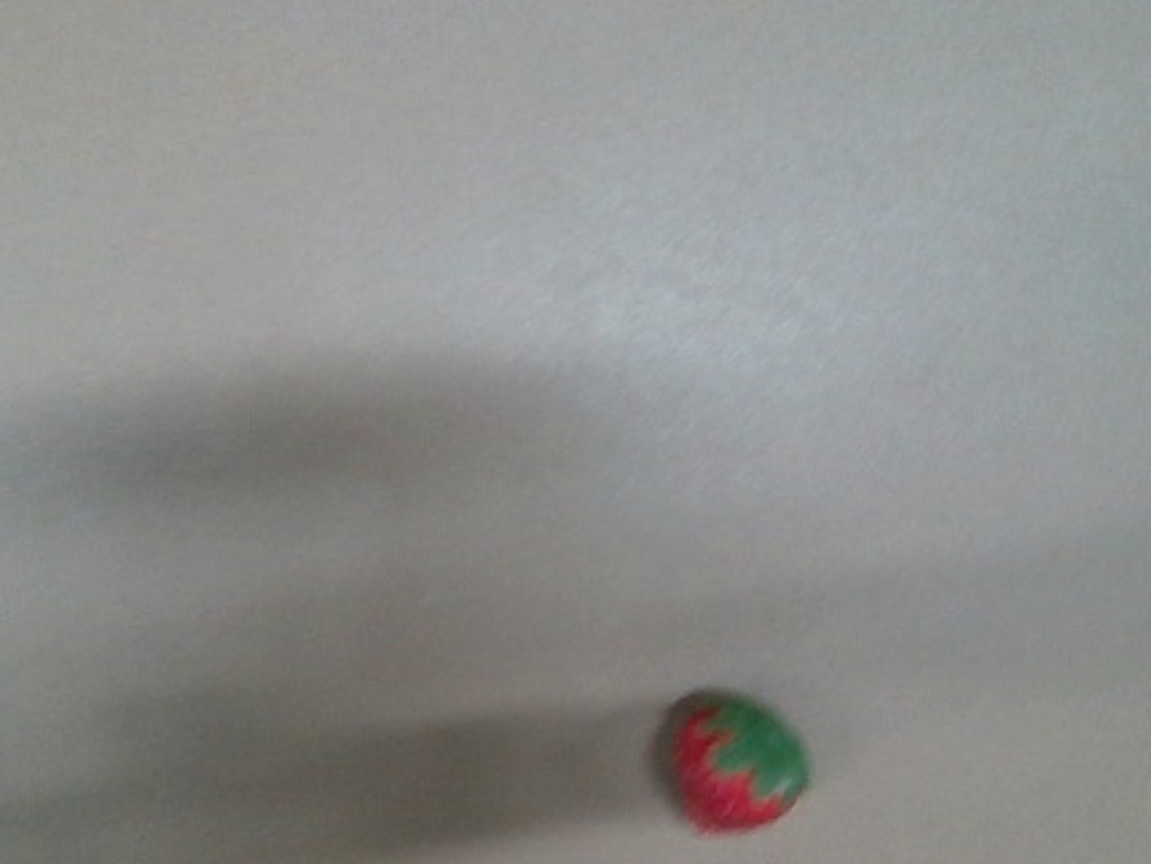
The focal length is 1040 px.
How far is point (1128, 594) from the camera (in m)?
0.26
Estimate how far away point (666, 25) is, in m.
0.24
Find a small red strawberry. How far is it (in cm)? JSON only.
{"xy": [739, 758], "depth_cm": 24.6}
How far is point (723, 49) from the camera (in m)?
0.24
